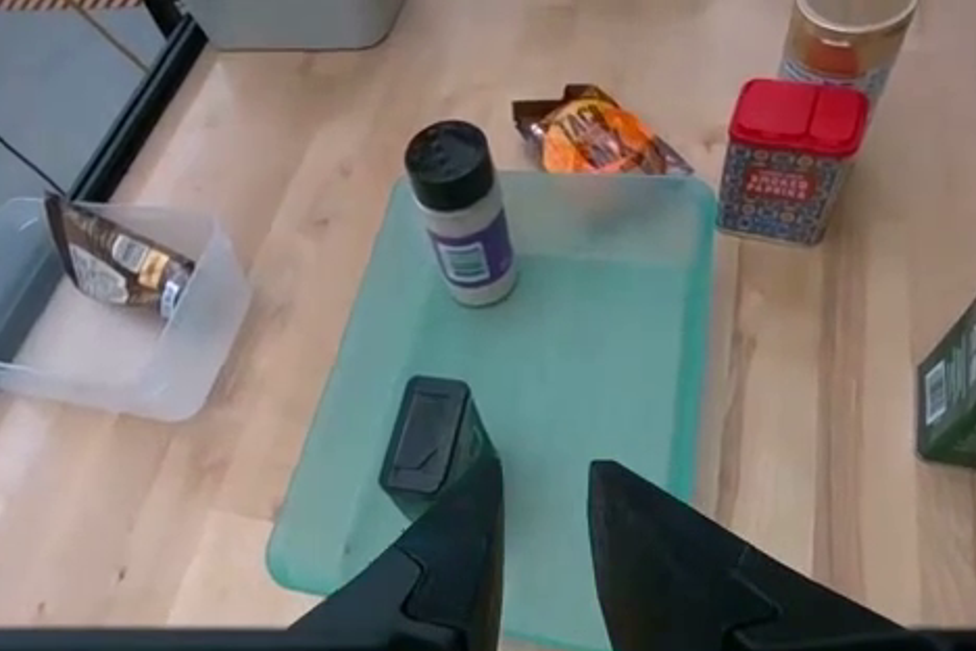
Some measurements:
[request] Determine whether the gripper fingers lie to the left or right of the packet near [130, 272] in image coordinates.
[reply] right
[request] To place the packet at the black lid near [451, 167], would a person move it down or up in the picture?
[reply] up
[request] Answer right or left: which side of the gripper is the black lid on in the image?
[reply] left
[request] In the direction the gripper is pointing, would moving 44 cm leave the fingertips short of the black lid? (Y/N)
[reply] N
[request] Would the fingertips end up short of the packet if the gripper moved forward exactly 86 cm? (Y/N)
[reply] N
